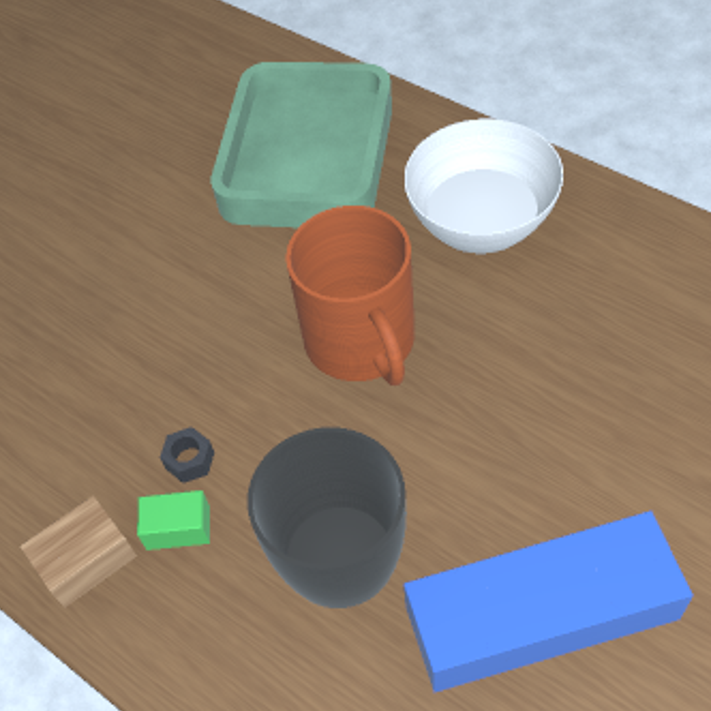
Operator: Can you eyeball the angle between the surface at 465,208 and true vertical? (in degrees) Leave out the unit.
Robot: 90
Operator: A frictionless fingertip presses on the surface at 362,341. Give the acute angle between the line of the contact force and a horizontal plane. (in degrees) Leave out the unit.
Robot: 0
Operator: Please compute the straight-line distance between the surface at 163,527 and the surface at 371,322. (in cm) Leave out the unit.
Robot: 19.5
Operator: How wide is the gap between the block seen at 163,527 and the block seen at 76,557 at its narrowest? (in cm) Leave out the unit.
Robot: 0.8
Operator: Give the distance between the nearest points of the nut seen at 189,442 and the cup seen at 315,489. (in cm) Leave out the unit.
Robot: 7.1
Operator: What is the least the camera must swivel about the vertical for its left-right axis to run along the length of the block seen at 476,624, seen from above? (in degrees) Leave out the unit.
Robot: 16
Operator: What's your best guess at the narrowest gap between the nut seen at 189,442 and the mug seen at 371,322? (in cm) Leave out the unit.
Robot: 10.0
